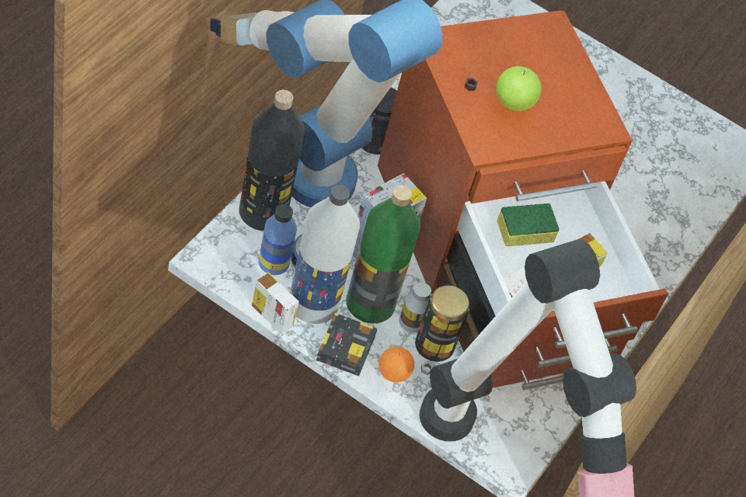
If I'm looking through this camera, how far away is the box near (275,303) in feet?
8.9 ft.
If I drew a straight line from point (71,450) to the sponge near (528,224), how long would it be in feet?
4.3 ft.
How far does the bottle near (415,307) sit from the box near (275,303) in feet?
0.8 ft.
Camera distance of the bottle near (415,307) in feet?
9.0 ft.
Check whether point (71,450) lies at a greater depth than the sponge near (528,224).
Yes.
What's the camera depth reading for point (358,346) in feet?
8.9 ft.
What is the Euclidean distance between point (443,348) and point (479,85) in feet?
1.5 ft.
